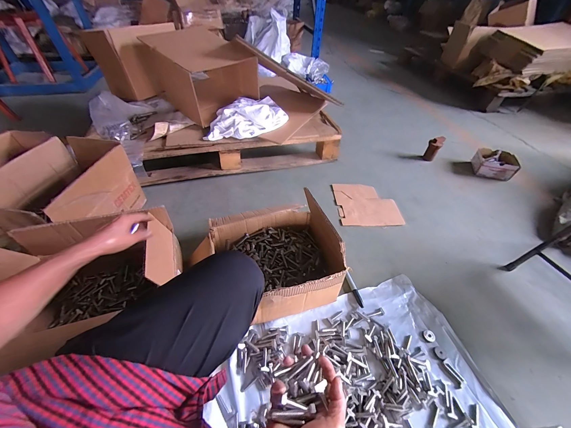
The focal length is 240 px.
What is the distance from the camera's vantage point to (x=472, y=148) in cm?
155.7

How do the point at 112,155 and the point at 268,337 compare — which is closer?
the point at 268,337

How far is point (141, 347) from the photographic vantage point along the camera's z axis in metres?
0.311

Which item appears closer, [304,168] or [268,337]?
[268,337]

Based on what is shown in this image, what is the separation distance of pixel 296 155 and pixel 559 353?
1.170m

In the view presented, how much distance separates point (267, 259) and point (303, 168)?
65.3cm

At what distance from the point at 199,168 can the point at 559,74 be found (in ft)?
8.459

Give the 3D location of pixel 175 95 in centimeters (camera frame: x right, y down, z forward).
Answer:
(-52.9, -56.8, 117.1)

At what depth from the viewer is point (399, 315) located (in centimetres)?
72.7

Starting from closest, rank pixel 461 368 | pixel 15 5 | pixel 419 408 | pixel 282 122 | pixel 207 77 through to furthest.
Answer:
pixel 419 408 < pixel 461 368 < pixel 282 122 < pixel 207 77 < pixel 15 5

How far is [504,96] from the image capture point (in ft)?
5.907

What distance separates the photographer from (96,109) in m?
0.941

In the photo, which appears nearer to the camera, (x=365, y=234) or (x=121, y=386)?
(x=121, y=386)

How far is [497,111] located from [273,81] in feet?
5.599

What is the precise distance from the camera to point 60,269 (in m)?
0.376

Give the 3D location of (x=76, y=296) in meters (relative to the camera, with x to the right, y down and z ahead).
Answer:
(-0.583, 0.230, 0.681)

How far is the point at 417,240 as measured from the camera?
0.948 m

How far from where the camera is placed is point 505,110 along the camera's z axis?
1838mm

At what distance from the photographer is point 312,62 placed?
2.224 metres

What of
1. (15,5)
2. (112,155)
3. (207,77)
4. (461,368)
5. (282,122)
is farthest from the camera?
(15,5)

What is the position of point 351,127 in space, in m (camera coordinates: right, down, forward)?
(0.374, -0.486, 1.372)

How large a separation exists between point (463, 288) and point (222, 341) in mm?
839

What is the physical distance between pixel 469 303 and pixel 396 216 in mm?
383
